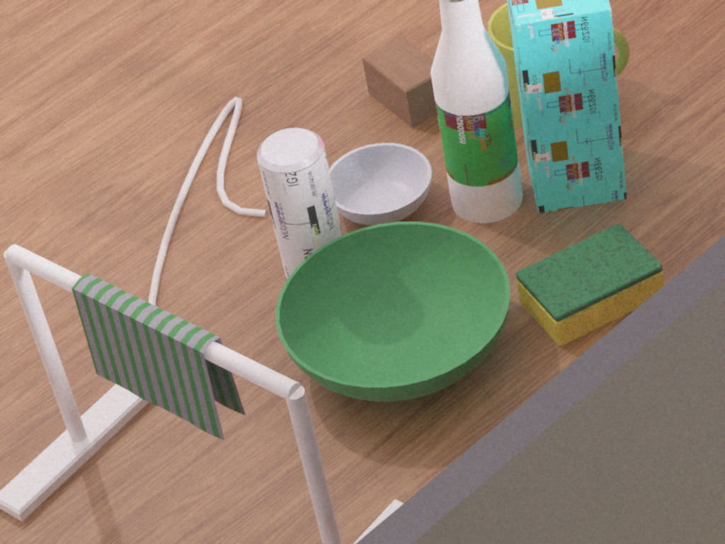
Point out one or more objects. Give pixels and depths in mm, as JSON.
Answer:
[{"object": "bowl", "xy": [380, 183], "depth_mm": 1756}]

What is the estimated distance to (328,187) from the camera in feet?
5.312

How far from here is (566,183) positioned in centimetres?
168.4

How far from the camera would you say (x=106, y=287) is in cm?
139.7

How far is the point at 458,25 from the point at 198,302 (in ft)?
1.035

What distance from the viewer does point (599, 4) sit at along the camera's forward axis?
157.6 cm

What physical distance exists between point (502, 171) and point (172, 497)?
0.384 meters

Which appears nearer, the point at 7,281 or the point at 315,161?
the point at 315,161

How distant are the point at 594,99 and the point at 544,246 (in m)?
0.129

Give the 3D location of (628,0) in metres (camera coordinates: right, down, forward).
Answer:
(0.245, -0.251, 1.900)

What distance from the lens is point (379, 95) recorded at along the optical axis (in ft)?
6.028

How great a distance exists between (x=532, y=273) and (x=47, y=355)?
1.248 ft

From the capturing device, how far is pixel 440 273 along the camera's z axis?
5.385 feet

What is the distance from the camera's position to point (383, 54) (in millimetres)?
1825

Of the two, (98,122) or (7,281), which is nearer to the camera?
(7,281)

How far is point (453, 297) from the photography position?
5.351 ft

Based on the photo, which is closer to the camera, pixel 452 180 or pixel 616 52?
pixel 452 180

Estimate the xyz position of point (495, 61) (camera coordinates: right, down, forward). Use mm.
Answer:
(105, -165, 1616)
